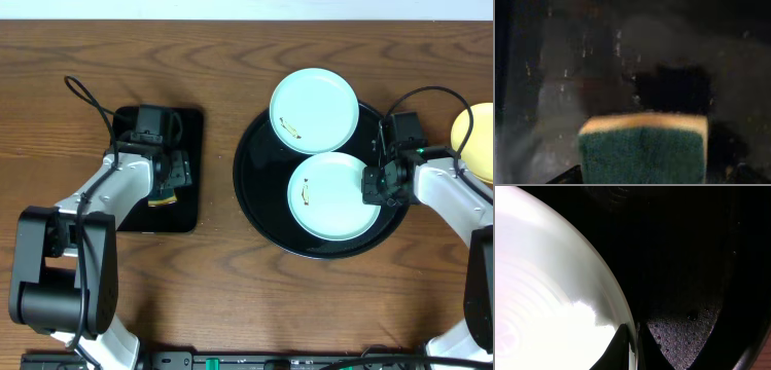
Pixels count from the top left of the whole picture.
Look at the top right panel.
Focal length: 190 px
Could you work out how far sideways the hand must move to line up with the green-and-yellow sponge seen at [642, 161]?
left: 7 mm
In the robot's wrist image, does the tool tip move up or down to aim at the green-and-yellow sponge seen at [642, 161]?
up
Work out how far the green-and-yellow sponge seen at [642, 161] is from the camera's viewpoint.
approx. 79 mm
